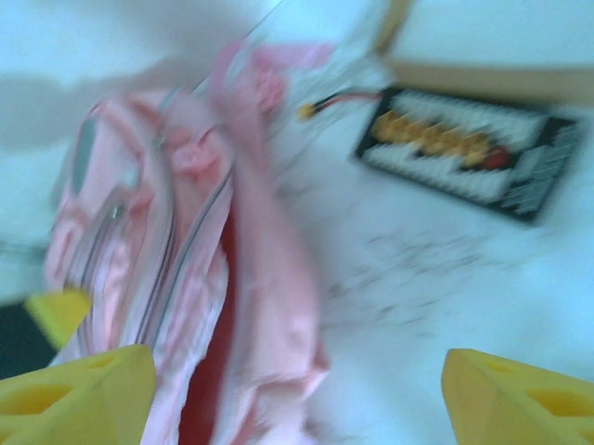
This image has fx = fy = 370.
How far off is the spot at pixel (x=420, y=93) from whoever took this picture? Tell me briefly.

274 millimeters.

How far away does the spot at pixel (x=473, y=254) sit from the point where this was shot? Tell me briefly.

Roughly 243 millimeters from the viewpoint.

does the camera sit more than 100 millimeters from the spot at pixel (x=457, y=312)
Return a boolean.

true

The spot at pixel (x=380, y=387) is how far from the camera? Answer in a sentence.

The spot at pixel (x=380, y=387) sits about 262 millimeters away.

Taking depth into account, what's the distance between the spot at pixel (x=350, y=97) and the spot at pixel (x=291, y=82)? Tell me briefly.

Straight line: 87 millimeters.

